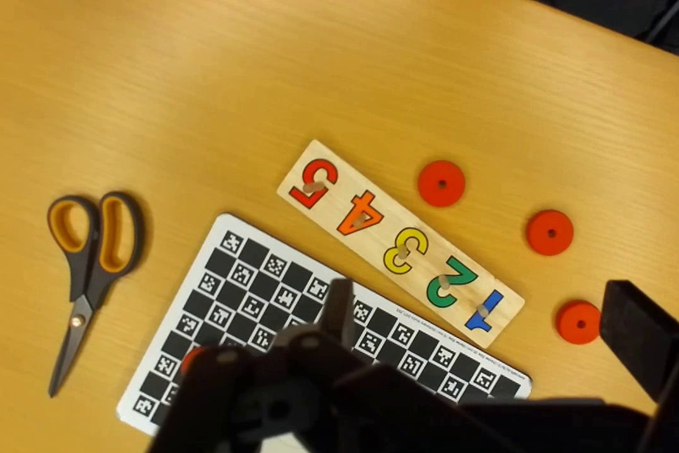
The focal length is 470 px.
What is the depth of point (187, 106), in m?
0.371
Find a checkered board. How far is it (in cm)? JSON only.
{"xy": [252, 291], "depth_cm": 38.3}
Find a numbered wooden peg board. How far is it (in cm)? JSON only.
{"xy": [329, 191], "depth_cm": 37.4}
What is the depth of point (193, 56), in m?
0.367
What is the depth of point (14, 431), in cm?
41.7
